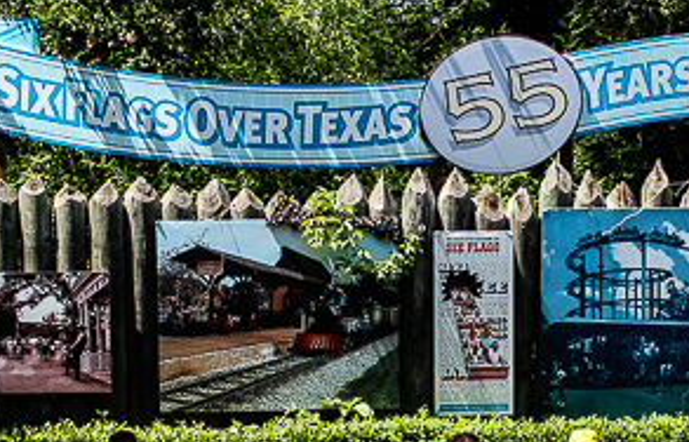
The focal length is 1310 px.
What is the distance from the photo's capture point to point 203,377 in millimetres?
8969

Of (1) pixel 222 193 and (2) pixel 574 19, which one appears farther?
(2) pixel 574 19

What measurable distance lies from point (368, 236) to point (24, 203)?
7.58ft

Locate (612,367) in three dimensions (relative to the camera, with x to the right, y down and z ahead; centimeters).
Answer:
(185, 101, 889)

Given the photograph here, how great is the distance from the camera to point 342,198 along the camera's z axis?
29.7 ft

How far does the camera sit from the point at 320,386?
29.4 ft

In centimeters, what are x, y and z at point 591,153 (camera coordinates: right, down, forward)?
(361, -99, 1906)

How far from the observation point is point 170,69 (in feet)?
44.5

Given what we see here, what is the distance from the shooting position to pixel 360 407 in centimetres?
887

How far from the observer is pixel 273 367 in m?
8.97

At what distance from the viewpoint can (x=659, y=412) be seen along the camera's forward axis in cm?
888

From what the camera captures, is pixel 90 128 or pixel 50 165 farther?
pixel 50 165

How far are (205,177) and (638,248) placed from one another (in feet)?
19.5

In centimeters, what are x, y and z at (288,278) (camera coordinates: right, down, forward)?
(-38, 40, 902)

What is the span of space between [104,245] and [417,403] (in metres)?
2.39

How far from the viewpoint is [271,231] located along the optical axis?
29.7ft

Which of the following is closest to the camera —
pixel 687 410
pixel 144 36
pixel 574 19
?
pixel 687 410

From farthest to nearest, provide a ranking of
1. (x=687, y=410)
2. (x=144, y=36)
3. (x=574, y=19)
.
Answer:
(x=574, y=19) → (x=144, y=36) → (x=687, y=410)

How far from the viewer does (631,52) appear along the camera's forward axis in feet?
31.1

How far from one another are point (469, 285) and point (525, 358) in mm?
650

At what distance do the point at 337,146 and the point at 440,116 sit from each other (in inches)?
31.2

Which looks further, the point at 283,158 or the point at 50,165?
the point at 50,165

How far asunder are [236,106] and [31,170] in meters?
4.69
